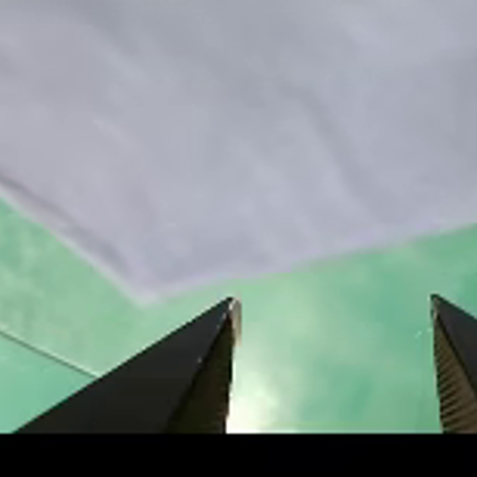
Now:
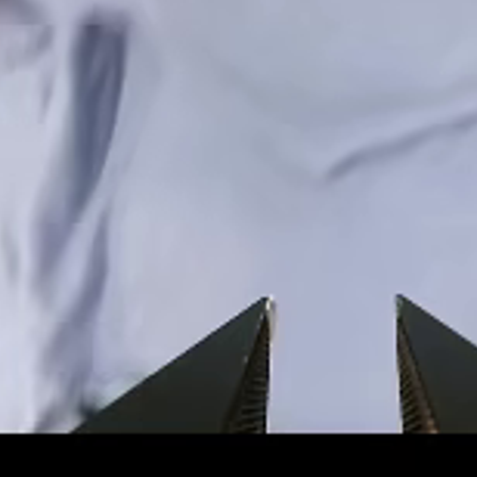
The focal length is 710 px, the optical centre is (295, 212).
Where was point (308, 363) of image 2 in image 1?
[275, 1]
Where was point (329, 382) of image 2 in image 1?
[304, 23]
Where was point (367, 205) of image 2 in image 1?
out of view
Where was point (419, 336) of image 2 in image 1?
on the gripper
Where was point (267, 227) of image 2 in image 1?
out of view
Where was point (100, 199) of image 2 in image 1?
out of view
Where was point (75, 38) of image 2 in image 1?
out of view
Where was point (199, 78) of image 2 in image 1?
out of view
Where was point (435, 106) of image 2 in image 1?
out of view
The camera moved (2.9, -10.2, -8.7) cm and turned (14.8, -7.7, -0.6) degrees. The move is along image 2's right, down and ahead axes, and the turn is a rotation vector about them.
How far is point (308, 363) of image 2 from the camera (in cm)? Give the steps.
In image 1: (275, 1)
Lens distortion: small
Corrected for the turn = (275, 1) rotated by (-14.8, 7.7, 0.6) degrees = (371, 190)
Disparity in y = 190 - 363 = -173 px
Pixels from centre = 190 - 212 = -22 px
Depth = (focal length * move down - pixels from centre * move ahead) / disparity = (710 * (-10.2) - (-22) * (-8.7)) / (-173) = (-7242 - 191.4) / (-173) = -7433.4 / (-173) = 43.0 cm
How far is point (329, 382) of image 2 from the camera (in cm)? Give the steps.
In image 1: (304, 23)
Lens distortion: small
Corrected for the turn = (304, 23) rotated by (-14.8, 7.7, 0.6) degrees = (400, 211)
Disparity in y = 211 - 382 = -171 px
Pixels from centre = 211 - 212 = -1 px
Depth = (focal length * move down - pixels from centre * move ahead) / disparity = (710 * (-10.2) - (-1) * (-8.7)) / (-171) = (-7242 - 8.7) / (-171) = -7250.7 / (-171) = 42.4 cm
